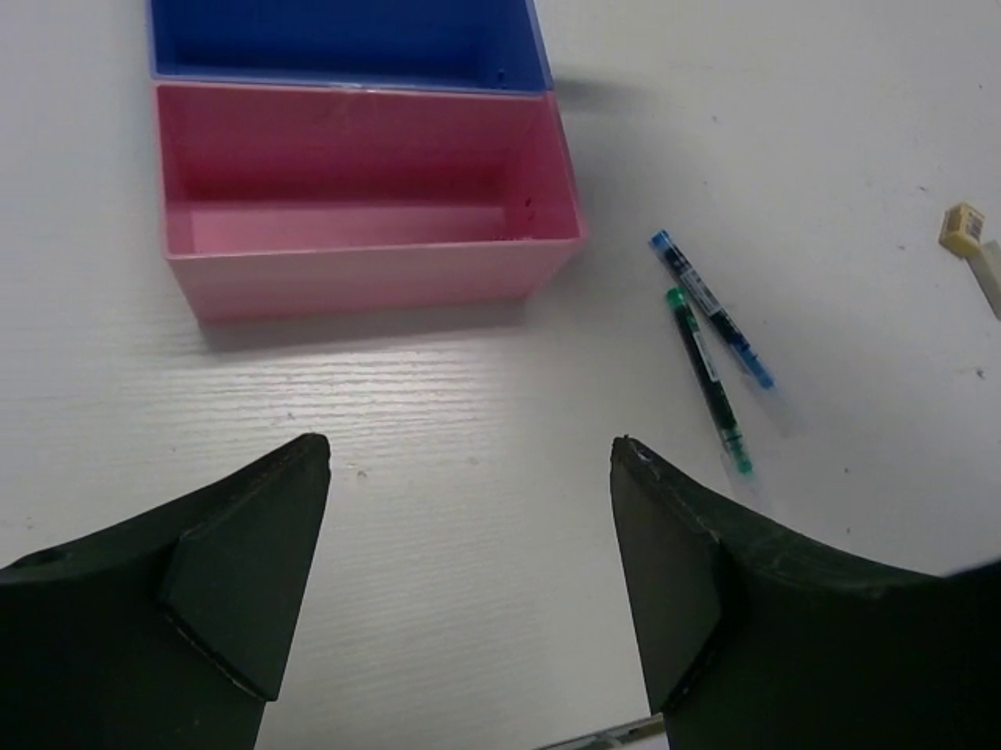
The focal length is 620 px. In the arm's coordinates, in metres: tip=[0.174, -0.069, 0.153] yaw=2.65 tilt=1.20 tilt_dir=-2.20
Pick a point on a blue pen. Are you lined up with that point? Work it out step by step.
Blue pen: pixel (712, 308)
Going straight down, the gripper lands at: (378, 503)
Offset right in the picture ≈ 0.186 m
Offset up in the picture ≈ 0.116 m
Picture right, in the arm's axes = (cos(yaw), sin(yaw)) = (cos(2.65), sin(2.65)) = (-0.882, 0.472)
Picture up, in the arm's axes = (-sin(yaw), cos(yaw)) = (-0.472, -0.882)
Move = offset right · picture right + offset up · picture up = 0.186 · (-0.882, 0.472) + 0.116 · (-0.472, -0.882) = (-0.219, -0.015) m
Target = tip + move = (0.174, -0.069) + (-0.219, -0.015) = (-0.045, -0.084) m
Length of the move = √((-0.219)² + (-0.015)²) = 0.220 m
Lined up (within 0.02 m)? 0.220 ≥ 0.02, so no
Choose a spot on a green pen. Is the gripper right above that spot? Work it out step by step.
Green pen: pixel (704, 380)
Going straight down, the gripper lands at: (378, 503)
Offset right in the picture ≈ 0.178 m
Offset up in the picture ≈ 0.073 m
Picture right, in the arm's axes = (cos(yaw), sin(yaw)) = (cos(2.65), sin(2.65)) = (-0.882, 0.472)
Picture up, in the arm's axes = (-sin(yaw), cos(yaw)) = (-0.472, -0.882)
Move = offset right · picture right + offset up · picture up = 0.178 · (-0.882, 0.472) + 0.073 · (-0.472, -0.882) = (-0.191, 0.020) m
Target = tip + move = (0.174, -0.069) + (-0.191, 0.020) = (-0.017, -0.049) m
Length of the move = √((-0.191)² + 0.020²) = 0.192 m
Lined up (within 0.02 m)? 0.192 ≥ 0.02, so no
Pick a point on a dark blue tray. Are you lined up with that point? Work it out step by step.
Dark blue tray: pixel (344, 32)
Going straight down, the gripper lands at: (378, 503)
Offset right in the picture ≈ -0.035 m
Offset up in the picture ≈ 0.234 m
Picture right, in the arm's axes = (cos(yaw), sin(yaw)) = (cos(2.65), sin(2.65)) = (-0.882, 0.472)
Picture up, in the arm's axes = (-sin(yaw), cos(yaw)) = (-0.472, -0.882)
Move = offset right · picture right + offset up · picture up = -0.035 · (-0.882, 0.472) + 0.234 · (-0.472, -0.882) = (-0.080, -0.223) m
Target = tip + move = (0.174, -0.069) + (-0.080, -0.223) = (0.094, -0.292) m
Length of the move = √((-0.080)² + (-0.223)²) = 0.237 m
Lined up (within 0.02 m)? 0.237 ≥ 0.02, so no
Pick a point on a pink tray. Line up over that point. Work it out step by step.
Pink tray: pixel (360, 274)
Going straight down, the gripper lands at: (378, 503)
Offset right in the picture ≈ -0.019 m
Offset up in the picture ≈ 0.089 m
Picture right, in the arm's axes = (cos(yaw), sin(yaw)) = (cos(2.65), sin(2.65)) = (-0.882, 0.472)
Picture up, in the arm's axes = (-sin(yaw), cos(yaw)) = (-0.472, -0.882)
Move = offset right · picture right + offset up · picture up = -0.019 · (-0.882, 0.472) + 0.089 · (-0.472, -0.882) = (-0.025, -0.087) m
Target = tip + move = (0.174, -0.069) + (-0.025, -0.087) = (0.149, -0.156) m
Length of the move = √((-0.025)² + (-0.087)²) = 0.091 m
Lined up to begin with (within 0.02 m)? 0.091 ≥ 0.02, so no
